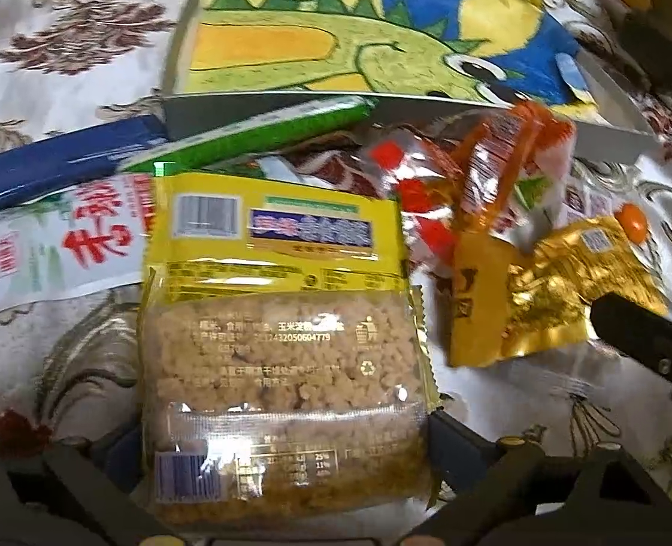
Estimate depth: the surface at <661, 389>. 17.1 cm
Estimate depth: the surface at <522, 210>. 23.1 cm
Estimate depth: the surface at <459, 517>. 6.5 cm
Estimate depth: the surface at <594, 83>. 32.8 cm
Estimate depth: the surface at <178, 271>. 15.0 cm
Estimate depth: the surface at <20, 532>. 4.7 cm
